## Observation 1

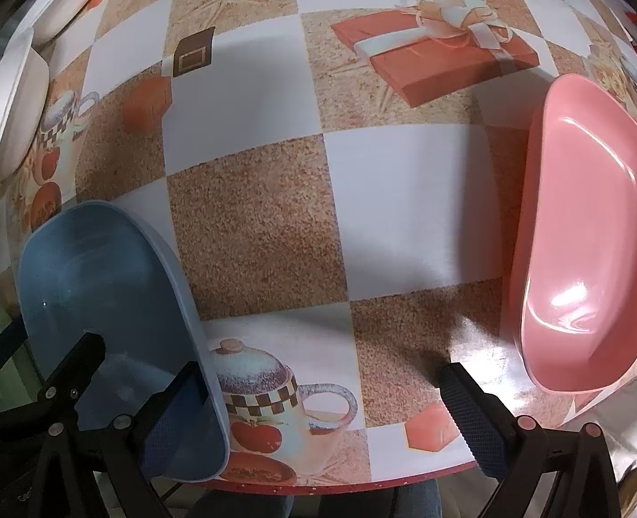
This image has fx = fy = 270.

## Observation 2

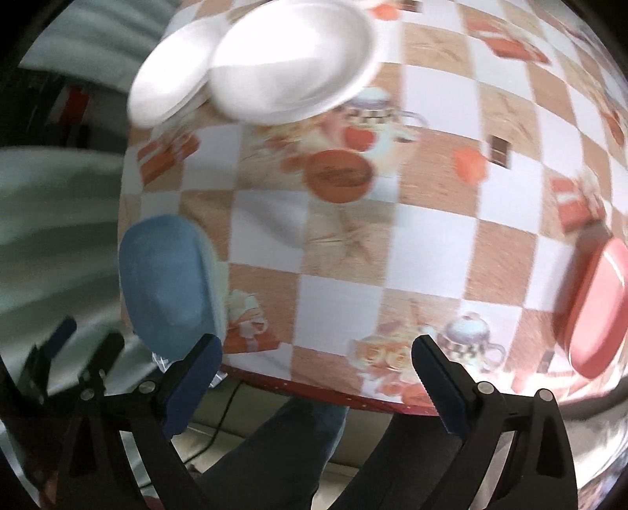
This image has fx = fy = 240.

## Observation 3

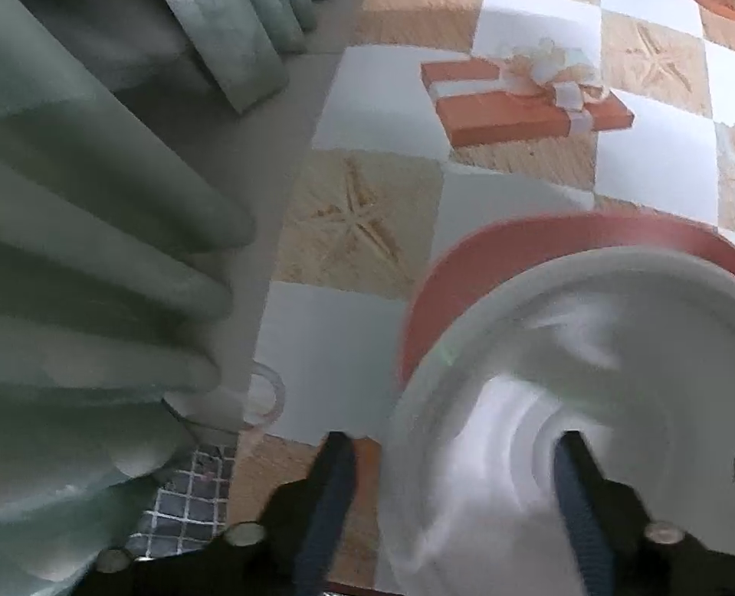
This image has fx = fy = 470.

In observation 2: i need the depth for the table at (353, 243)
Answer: It's roughly 16 cm from the lens.
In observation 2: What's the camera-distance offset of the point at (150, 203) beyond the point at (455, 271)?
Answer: Around 6 cm, I think.
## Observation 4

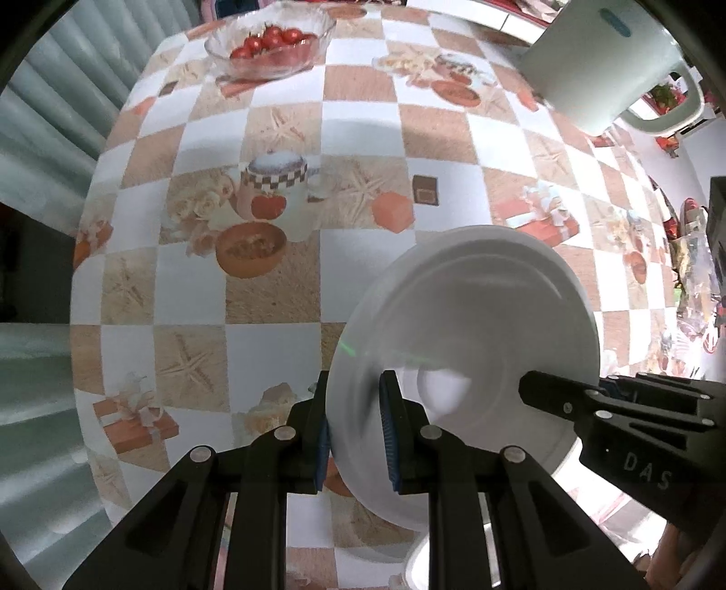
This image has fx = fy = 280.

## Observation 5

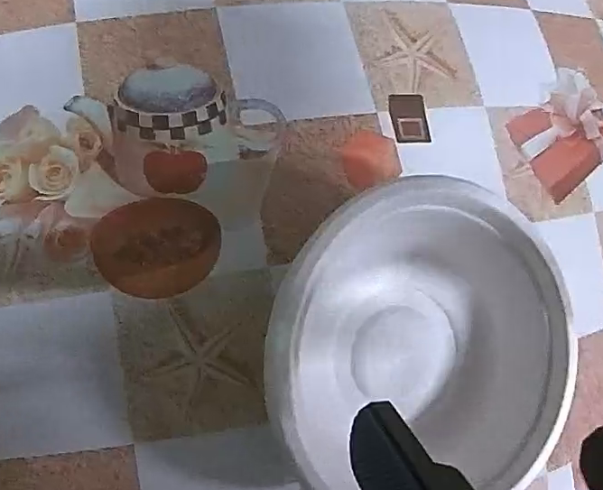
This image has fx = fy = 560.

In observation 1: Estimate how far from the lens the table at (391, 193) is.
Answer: 9 cm, roughly.
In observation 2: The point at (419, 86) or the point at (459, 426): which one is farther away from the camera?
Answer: The point at (419, 86) is farther.
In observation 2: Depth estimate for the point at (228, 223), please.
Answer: Somewhere near 18 cm.
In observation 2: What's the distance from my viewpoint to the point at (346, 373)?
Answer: Roughly 17 cm.
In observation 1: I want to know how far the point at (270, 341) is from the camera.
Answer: Depth: 11 cm.
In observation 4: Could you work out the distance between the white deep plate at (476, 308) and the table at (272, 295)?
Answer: roughly 12 cm
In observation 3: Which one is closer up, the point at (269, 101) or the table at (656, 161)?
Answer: The table at (656, 161) is in front.
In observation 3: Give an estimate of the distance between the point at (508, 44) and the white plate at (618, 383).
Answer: I get 17 cm.
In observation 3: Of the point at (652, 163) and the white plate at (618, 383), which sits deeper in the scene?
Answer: I'd go with the point at (652, 163).
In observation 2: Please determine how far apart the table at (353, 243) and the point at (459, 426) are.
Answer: approx 12 cm
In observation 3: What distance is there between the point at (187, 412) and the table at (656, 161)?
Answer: About 76 cm, straight-line.
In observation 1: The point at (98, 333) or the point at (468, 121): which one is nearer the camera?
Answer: The point at (468, 121) is nearer the lens.
